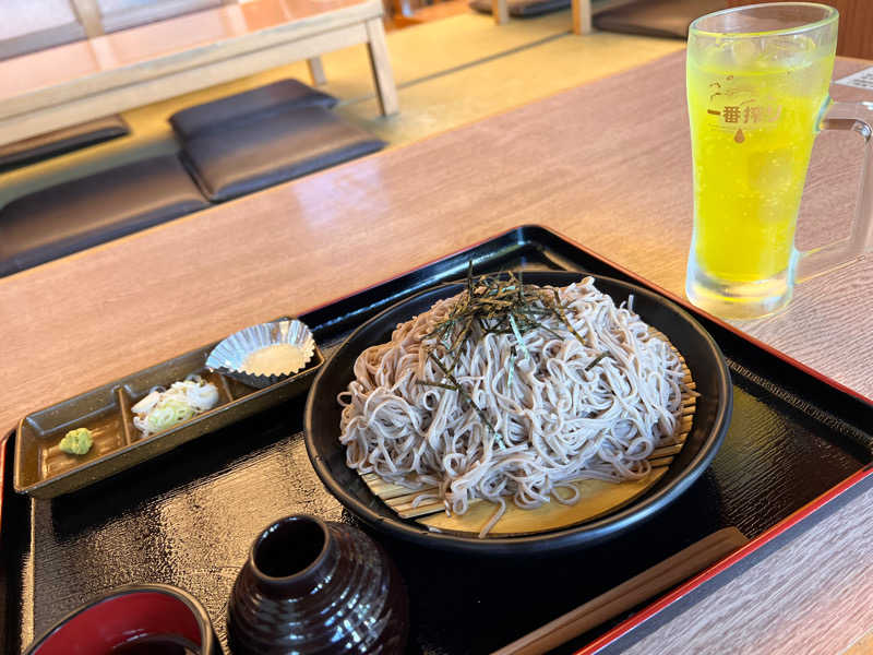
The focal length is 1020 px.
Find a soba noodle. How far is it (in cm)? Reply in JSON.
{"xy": [519, 405], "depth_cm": 57.3}
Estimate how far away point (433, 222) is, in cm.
78.4
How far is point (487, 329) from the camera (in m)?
0.581
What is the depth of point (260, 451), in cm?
62.4
